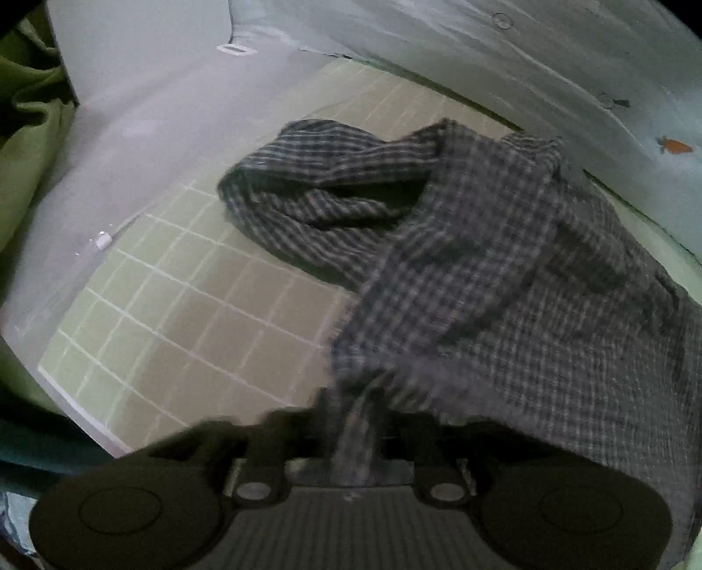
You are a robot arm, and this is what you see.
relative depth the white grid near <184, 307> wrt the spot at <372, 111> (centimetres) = -15.2
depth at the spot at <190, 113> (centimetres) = 32.6
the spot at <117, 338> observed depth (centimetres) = 20.1
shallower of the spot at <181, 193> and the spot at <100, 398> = spot at <100, 398>
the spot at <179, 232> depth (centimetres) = 25.2
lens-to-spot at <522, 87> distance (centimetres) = 35.4
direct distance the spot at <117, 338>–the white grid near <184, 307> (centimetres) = 6.2
